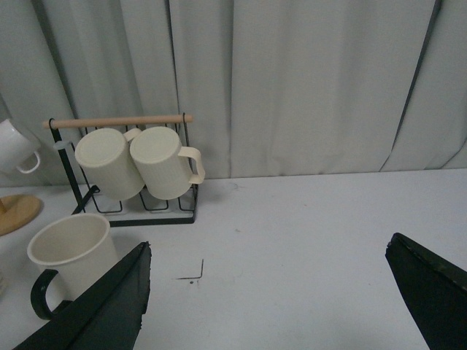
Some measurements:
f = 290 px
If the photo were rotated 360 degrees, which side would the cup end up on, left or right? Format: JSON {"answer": "left"}
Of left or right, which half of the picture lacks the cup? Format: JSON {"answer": "right"}
